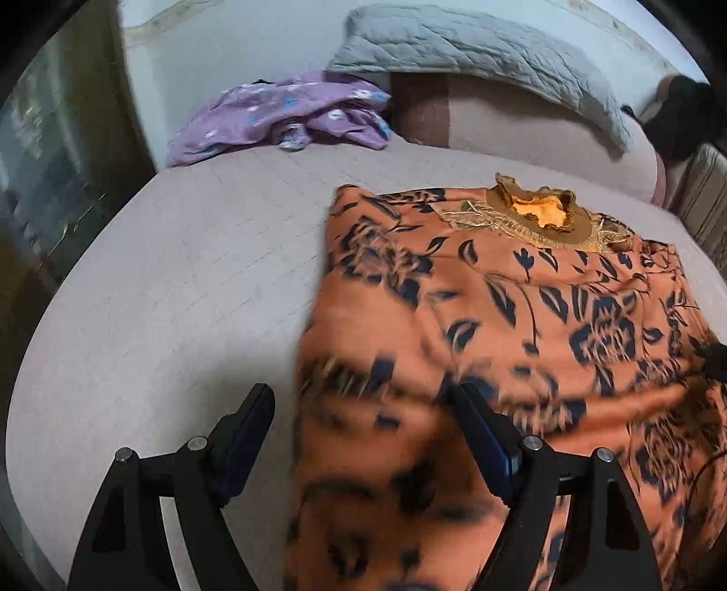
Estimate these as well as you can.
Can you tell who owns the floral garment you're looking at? No, I can't tell from the photo.
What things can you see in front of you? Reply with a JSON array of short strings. ["orange garment with dark floral print", "crumpled purple patterned cloth", "grey quilted pillow or cushion", "bolster", "black cloth", "bed", "black gripper fingers"]
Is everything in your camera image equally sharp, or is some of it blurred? Some of it is blurred.
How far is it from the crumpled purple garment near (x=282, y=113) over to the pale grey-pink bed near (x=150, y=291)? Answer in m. It comes to 0.347m.
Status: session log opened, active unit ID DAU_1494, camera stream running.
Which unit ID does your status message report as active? DAU_1494
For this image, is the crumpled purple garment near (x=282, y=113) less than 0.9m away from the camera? Yes
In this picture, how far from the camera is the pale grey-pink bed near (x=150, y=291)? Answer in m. Roughly 0.222m.
